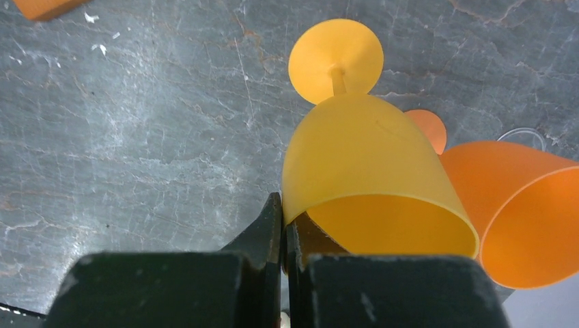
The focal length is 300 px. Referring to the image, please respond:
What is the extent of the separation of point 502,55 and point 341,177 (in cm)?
29.4

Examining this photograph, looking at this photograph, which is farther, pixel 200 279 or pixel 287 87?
pixel 287 87

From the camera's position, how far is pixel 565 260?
0.605 ft

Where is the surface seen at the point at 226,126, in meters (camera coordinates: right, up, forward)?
(-0.061, 0.038, 0.294)

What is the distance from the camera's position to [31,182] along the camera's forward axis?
0.973 ft

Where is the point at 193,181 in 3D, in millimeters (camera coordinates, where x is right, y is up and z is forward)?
(-100, -17, 312)

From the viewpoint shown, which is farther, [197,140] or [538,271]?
[197,140]

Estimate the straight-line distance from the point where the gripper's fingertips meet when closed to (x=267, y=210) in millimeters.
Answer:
34

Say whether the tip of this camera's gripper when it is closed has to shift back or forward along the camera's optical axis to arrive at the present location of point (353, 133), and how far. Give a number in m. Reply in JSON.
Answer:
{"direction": "back", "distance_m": 0.031}

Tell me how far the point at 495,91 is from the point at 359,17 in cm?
16.6

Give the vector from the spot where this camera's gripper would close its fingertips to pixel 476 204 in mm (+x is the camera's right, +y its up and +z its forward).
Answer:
(110, -6, 20)

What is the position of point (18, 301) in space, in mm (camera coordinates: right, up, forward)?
(-319, -162, 348)

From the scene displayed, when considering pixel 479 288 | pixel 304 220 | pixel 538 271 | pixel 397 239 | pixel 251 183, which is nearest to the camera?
pixel 479 288

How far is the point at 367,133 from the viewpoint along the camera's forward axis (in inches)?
4.64

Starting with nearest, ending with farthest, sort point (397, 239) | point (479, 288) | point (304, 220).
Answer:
1. point (479, 288)
2. point (304, 220)
3. point (397, 239)

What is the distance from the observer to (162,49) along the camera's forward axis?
26.2cm

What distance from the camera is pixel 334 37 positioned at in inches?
8.49

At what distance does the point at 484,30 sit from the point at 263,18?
0.212 meters

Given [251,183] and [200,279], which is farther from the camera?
[251,183]

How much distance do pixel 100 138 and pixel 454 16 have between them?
358 millimetres

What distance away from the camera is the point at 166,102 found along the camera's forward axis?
28.0 cm

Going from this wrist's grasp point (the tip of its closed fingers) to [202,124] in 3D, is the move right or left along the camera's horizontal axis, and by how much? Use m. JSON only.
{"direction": "left", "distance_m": 0.083}

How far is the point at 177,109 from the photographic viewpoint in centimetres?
28.3

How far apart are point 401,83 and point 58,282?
44.3 centimetres

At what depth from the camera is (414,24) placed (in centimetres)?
27.4

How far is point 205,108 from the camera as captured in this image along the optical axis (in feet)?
0.936

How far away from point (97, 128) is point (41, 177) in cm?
8.1
